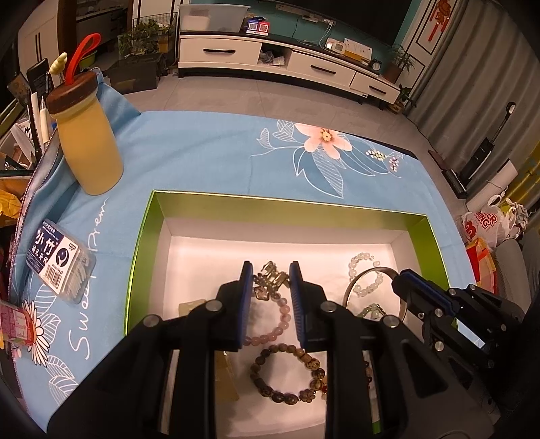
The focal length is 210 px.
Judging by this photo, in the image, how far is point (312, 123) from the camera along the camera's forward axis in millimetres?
1250

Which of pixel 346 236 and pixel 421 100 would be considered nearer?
pixel 346 236

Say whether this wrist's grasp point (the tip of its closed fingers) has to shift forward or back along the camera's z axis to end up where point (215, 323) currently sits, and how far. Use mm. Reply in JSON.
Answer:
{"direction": "back", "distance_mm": 59}

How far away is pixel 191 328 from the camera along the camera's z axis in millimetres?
65

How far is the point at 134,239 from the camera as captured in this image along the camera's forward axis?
179 millimetres

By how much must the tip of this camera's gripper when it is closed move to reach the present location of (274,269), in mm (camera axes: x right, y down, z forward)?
(5, 18, 63)

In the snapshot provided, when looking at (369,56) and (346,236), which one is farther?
(369,56)

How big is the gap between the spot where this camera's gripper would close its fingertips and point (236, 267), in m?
0.069

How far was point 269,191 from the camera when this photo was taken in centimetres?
25.1

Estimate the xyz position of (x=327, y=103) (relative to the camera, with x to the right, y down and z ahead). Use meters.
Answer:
(0.476, -0.910, 1.496)

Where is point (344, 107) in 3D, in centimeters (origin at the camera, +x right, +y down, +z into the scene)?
(64.3, -91.6, 154.2)

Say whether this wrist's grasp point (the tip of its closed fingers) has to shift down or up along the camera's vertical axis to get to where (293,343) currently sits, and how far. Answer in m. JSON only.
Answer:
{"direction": "down", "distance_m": 0.082}

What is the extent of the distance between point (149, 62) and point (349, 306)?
1.616m

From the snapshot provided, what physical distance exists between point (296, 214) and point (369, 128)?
1.658 meters

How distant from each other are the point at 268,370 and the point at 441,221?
414 millimetres

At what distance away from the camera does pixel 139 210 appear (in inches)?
7.74

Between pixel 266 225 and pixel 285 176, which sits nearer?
pixel 266 225

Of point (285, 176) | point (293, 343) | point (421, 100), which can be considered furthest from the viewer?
point (421, 100)

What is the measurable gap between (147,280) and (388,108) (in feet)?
8.536

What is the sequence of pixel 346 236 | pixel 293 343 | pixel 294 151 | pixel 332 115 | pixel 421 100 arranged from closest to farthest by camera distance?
pixel 293 343
pixel 346 236
pixel 294 151
pixel 332 115
pixel 421 100

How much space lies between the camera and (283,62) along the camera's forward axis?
52.77 inches

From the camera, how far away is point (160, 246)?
0.154 metres

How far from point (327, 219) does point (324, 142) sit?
21.3 centimetres

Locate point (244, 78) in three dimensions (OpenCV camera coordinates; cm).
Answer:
(-20.8, -109.8, 141.4)

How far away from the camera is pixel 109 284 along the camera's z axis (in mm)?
147

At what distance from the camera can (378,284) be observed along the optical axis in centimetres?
21.1

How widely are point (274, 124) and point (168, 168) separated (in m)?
0.190
